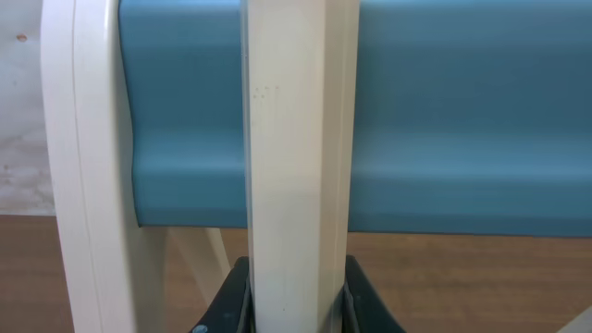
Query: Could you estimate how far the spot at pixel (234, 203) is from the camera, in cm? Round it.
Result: Roughly 9 centimeters.
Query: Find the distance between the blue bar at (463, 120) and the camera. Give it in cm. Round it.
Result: It's 9 centimeters away.
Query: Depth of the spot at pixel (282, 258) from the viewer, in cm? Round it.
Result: The camera is 7 centimeters from the spot at pixel (282, 258).
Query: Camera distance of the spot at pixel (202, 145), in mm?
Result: Roughly 88 millimeters from the viewpoint.
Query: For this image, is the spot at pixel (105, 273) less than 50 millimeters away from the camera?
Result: no
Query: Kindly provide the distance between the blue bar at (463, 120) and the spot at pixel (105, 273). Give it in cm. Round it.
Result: Around 12 centimeters, point to point.
